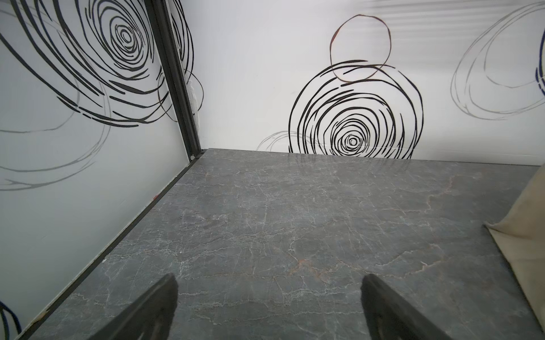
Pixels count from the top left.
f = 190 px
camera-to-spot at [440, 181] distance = 0.371 m.
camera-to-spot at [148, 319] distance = 0.071 m.
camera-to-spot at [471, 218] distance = 0.293 m.
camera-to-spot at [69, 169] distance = 0.273 m.
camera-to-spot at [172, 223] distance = 0.301 m.
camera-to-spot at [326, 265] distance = 0.237 m.
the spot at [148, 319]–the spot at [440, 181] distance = 0.483 m.
